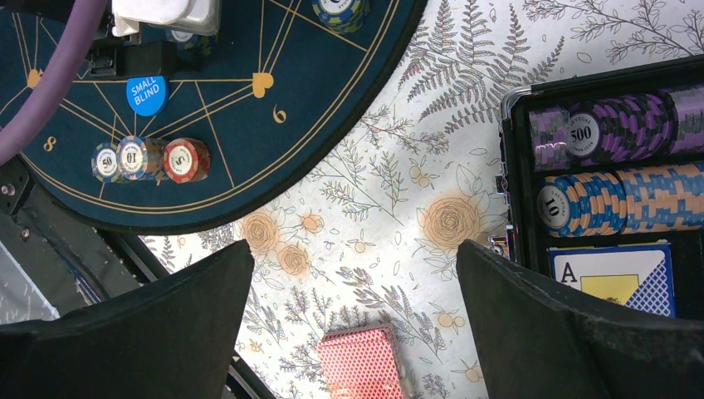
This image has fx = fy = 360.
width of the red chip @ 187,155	4.3 centimetres
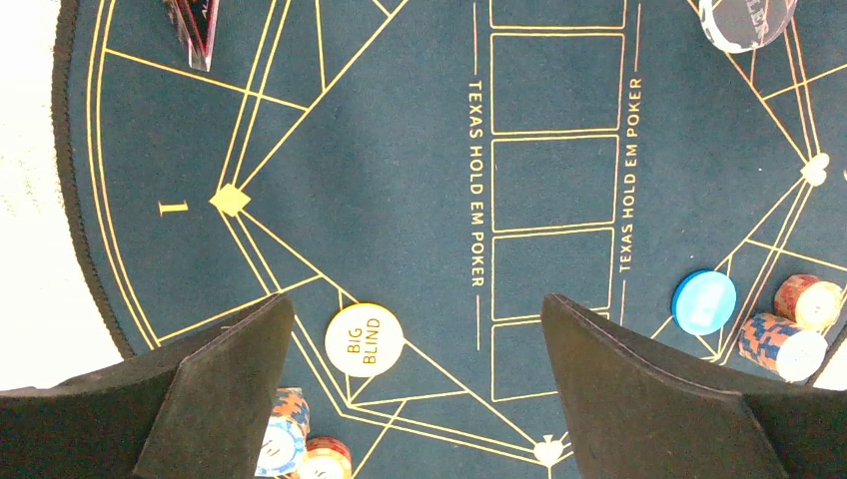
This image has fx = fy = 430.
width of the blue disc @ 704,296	5.1 centimetres
